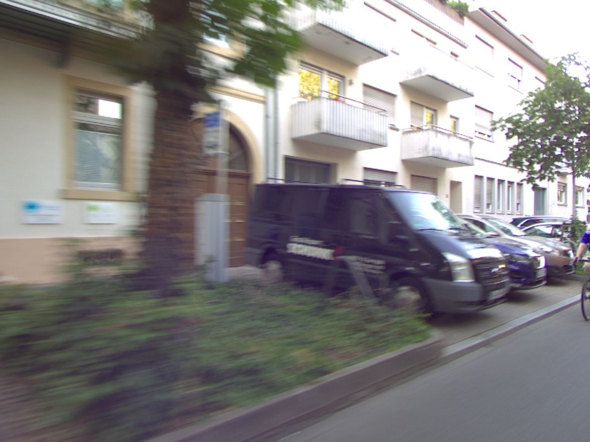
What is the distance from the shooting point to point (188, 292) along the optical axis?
693 centimetres

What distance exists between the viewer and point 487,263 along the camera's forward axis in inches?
251

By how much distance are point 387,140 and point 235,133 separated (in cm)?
488

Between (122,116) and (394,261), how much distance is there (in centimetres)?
638

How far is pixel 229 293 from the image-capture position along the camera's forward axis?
7055 millimetres

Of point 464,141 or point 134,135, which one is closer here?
point 134,135

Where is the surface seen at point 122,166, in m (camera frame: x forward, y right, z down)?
(9.41, -3.63, -1.11)

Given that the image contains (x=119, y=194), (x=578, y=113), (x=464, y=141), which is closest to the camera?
(x=119, y=194)

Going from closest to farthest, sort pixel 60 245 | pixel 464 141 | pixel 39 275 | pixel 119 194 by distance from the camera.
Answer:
pixel 60 245
pixel 39 275
pixel 119 194
pixel 464 141

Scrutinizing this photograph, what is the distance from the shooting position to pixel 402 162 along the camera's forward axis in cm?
1662

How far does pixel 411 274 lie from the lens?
6505 mm

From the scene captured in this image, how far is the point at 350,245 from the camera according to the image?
721 centimetres

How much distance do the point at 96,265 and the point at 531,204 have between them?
27.5 meters

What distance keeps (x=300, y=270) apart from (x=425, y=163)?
452 inches

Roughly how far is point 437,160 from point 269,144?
8.46 meters

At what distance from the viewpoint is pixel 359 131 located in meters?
12.9

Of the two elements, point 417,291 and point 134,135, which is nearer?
point 417,291

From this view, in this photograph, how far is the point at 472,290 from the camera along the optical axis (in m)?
6.05

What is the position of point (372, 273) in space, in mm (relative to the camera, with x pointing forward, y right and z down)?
(6867, 1186, 777)

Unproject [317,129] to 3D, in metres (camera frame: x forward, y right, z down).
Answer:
(11.92, 0.60, -2.35)

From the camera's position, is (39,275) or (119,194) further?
(119,194)

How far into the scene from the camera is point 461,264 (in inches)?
243

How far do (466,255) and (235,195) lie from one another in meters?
6.75
